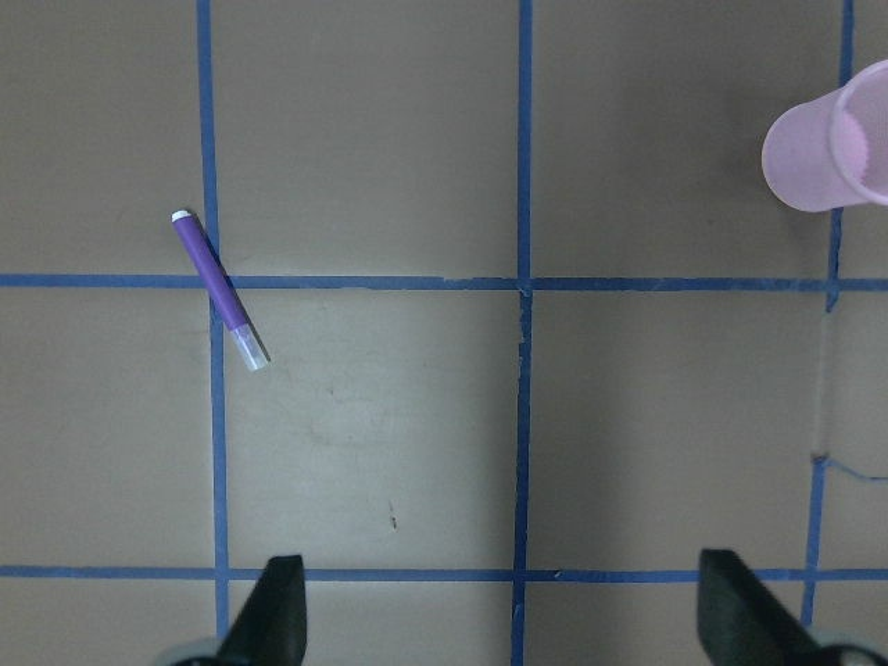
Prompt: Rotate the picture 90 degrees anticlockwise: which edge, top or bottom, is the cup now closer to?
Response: top

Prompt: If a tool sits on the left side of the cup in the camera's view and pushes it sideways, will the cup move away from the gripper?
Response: yes

